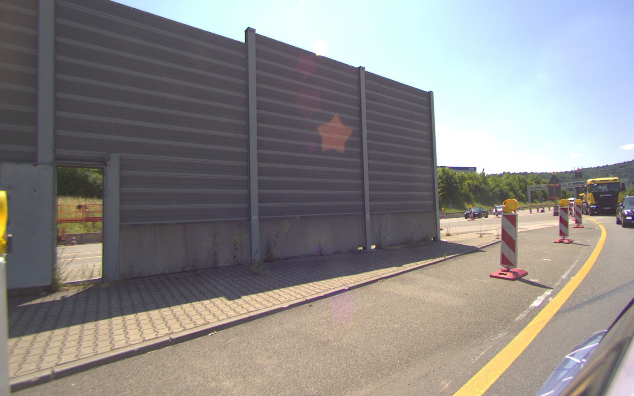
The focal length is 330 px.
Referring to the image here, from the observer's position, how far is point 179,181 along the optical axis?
7.08m

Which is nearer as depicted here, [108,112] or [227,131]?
[108,112]

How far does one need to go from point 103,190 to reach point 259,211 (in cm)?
337

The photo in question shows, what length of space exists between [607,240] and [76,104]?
53.5ft

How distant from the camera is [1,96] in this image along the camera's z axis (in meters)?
5.45

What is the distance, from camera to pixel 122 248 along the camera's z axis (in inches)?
249

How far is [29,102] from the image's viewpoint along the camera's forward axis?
5.65m

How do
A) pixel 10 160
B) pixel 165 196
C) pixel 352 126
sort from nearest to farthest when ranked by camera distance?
pixel 10 160 < pixel 165 196 < pixel 352 126

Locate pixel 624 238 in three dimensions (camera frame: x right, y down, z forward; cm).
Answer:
(1183, 161, 1244)

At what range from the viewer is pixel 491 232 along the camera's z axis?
15.1m

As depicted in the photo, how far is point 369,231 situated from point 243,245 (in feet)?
14.4

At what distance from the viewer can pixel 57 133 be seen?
5.85 metres

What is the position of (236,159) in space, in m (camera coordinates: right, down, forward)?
(-1.84, -0.82, 7.95)

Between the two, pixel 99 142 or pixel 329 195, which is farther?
pixel 329 195

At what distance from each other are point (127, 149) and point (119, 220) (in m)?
1.36

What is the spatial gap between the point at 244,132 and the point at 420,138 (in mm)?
7389

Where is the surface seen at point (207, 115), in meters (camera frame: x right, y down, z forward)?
(-2.43, -1.74, 7.56)

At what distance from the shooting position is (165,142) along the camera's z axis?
22.9 ft

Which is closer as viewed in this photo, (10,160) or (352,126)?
(10,160)

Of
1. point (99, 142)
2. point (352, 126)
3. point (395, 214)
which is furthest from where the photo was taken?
point (395, 214)

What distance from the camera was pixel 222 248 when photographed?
7.50 meters

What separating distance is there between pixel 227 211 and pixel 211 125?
1954 millimetres

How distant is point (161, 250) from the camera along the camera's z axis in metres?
6.75
